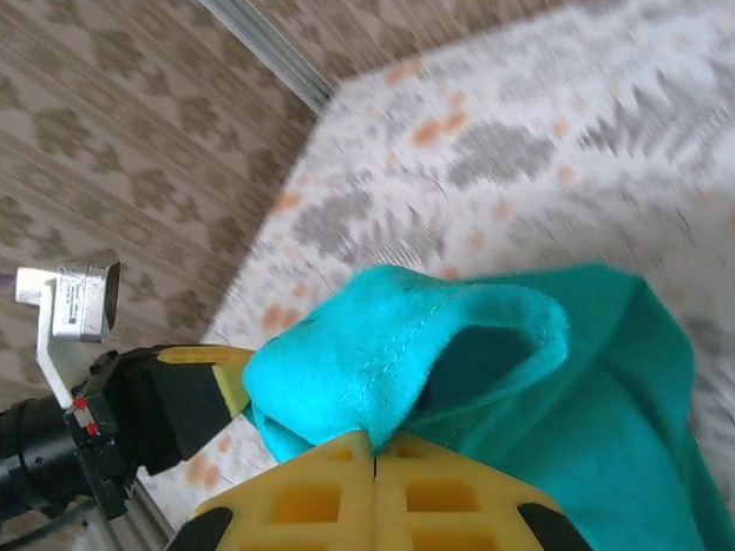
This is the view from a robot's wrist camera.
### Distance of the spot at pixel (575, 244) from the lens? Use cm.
36.5cm

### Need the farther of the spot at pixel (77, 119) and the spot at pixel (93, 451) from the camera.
the spot at pixel (77, 119)

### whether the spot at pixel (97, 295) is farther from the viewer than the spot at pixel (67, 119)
no

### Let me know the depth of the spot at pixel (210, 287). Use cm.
77.5cm

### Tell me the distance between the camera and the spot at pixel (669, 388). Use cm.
25.6cm

